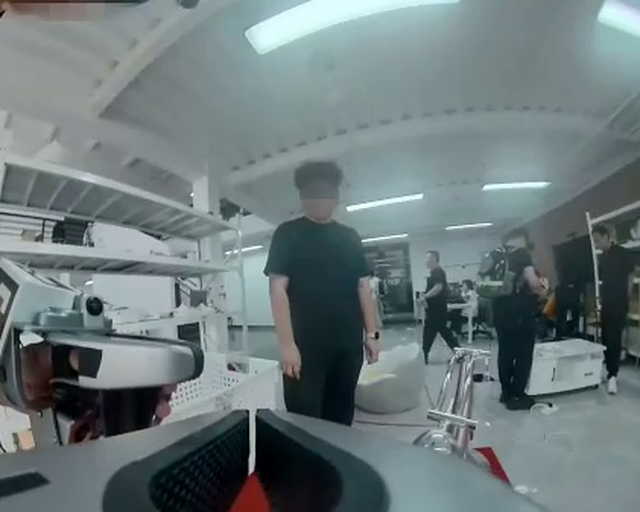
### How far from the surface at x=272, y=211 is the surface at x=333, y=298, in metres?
3.69

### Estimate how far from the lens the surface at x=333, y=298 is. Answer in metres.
1.10

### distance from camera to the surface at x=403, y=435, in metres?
1.55

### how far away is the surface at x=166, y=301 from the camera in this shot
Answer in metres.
3.88

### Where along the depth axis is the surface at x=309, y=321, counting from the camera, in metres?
1.06

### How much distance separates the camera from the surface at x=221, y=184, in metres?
3.04

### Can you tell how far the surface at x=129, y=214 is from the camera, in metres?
1.42

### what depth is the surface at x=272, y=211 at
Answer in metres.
4.49

